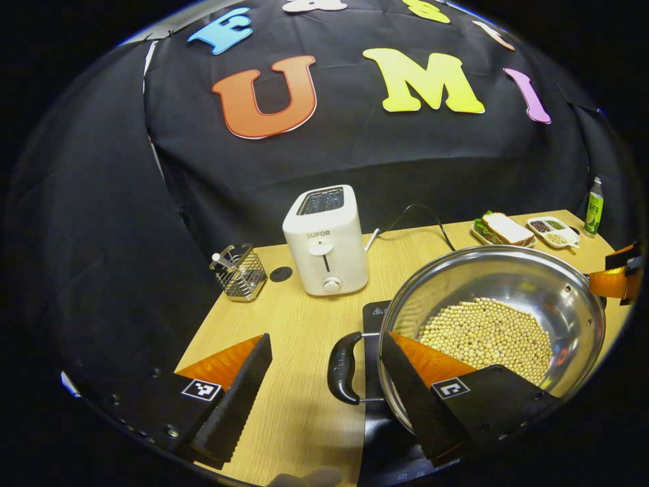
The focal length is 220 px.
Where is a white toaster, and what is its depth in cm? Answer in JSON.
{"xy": [321, 222], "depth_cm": 29.8}
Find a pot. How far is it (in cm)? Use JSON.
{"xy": [513, 274], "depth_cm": 20.7}
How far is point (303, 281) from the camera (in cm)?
35.9
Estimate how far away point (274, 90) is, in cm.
40.4
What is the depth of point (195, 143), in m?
0.461
